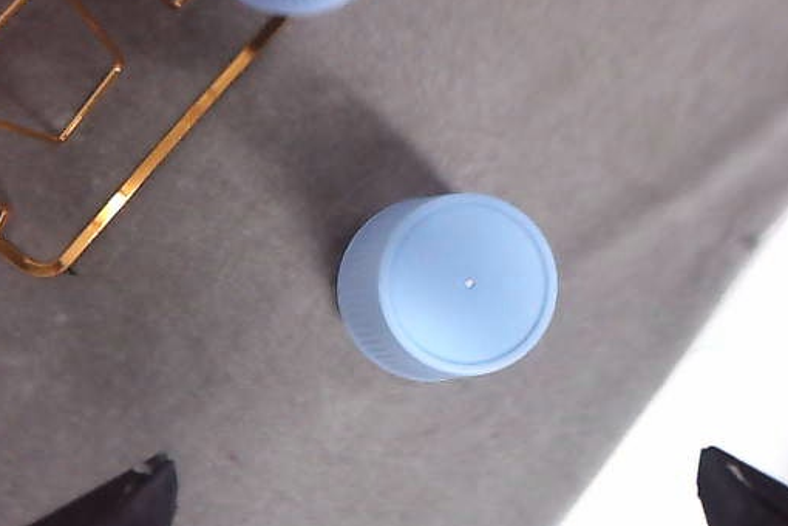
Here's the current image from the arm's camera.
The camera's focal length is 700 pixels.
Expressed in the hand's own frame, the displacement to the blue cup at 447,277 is zero centimetres right, zero centimetres up and ten centimetres forward.
